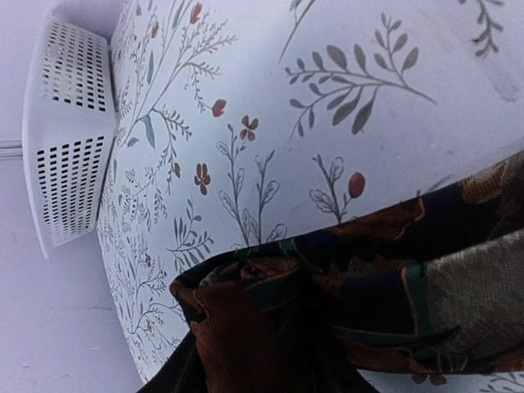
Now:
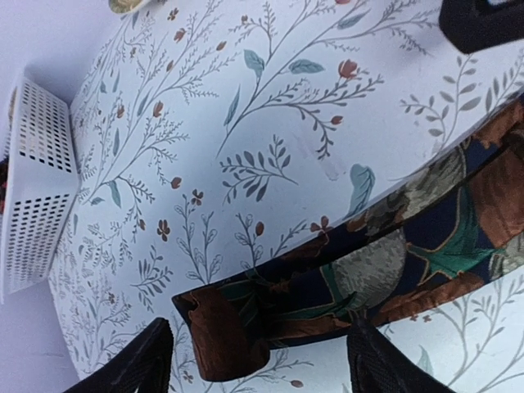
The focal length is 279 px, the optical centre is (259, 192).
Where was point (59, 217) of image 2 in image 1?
[96, 163]
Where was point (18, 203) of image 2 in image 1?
[41, 152]
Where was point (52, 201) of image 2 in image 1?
[84, 146]
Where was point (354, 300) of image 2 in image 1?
moved
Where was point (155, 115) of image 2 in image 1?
[192, 21]
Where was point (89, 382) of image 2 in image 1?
on the gripper
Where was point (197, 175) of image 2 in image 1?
[249, 93]
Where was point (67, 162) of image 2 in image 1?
[101, 100]
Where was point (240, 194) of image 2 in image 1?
[321, 120]
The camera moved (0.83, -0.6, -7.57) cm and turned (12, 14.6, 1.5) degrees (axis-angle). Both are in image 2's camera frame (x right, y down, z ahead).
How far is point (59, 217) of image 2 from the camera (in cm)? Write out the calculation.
Same point in image 1: (96, 163)
Lens distortion: too large to triangulate
Depth ≈ 31.5 cm
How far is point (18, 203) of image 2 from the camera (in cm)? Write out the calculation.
Same point in image 1: (41, 152)
Lens distortion: too large to triangulate
Depth ≈ 23.2 cm
